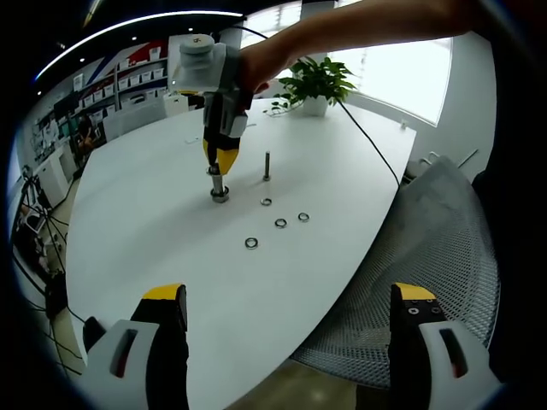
camera distance: the small upright bolt at (267, 165) less than the point at (285, 266)?
a. No
b. Yes
a. No
The point at (310, 113) is how far from the camera?
a. 8.4 in
b. 17.5 in
c. 36.2 in
d. 4.1 in
c. 36.2 in
Roughly how far is the small upright bolt at (267, 165) from the point at (133, 253) in the actual scene?
a. 11.4 in
b. 21.5 in
c. 40.8 in
d. 77.2 in
a. 11.4 in
Depth estimate for the point at (302, 104), please.
a. 21.9 in
b. 13.4 in
c. 58.7 in
d. 35.9 in
d. 35.9 in
What is the distance between the point at (285, 266) and the point at (310, 113), measured point to point?
a. 14.7 in
b. 23.4 in
c. 9.2 in
d. 37.1 in
d. 37.1 in
Does the point at (383, 238) appear deeper in the image than the point at (424, 140)?
a. Yes
b. No
b. No
From the camera, how far is the point at (133, 253)?
a. 7.9 in
b. 1.8 in
c. 3.7 in
a. 7.9 in
How far from the camera would you say the point at (243, 109) is?
a. 15.4 in
b. 7.8 in
b. 7.8 in
